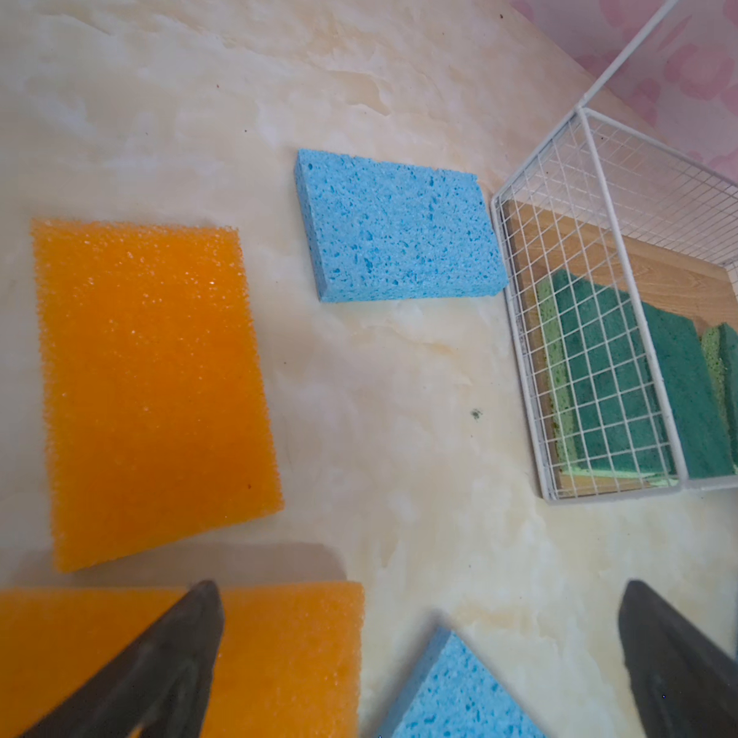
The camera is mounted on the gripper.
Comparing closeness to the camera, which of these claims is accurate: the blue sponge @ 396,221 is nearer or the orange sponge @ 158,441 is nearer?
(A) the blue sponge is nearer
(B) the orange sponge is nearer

(B) the orange sponge is nearer

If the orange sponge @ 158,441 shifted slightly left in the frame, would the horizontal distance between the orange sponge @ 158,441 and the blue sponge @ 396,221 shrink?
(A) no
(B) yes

(A) no

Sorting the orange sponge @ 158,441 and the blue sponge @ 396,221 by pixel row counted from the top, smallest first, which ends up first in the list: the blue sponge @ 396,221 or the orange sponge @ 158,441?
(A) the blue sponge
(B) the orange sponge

(A) the blue sponge

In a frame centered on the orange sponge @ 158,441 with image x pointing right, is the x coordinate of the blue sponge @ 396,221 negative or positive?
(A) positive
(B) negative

(A) positive

